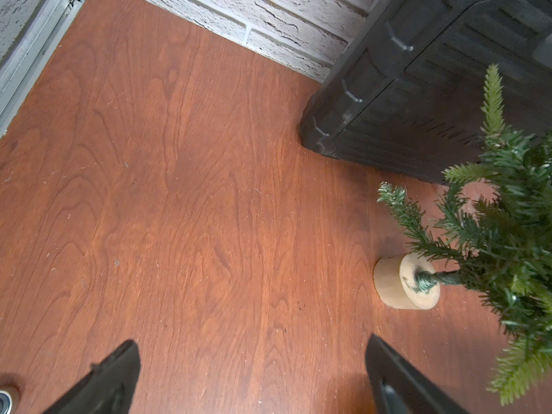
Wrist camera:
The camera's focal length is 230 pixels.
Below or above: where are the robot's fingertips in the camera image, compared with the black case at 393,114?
below
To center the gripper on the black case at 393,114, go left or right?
right
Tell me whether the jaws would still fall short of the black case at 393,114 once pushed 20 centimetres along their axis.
yes
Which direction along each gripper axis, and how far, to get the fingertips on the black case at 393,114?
right 17.7 centimetres, then up 6.0 centimetres, then forward 25.3 centimetres
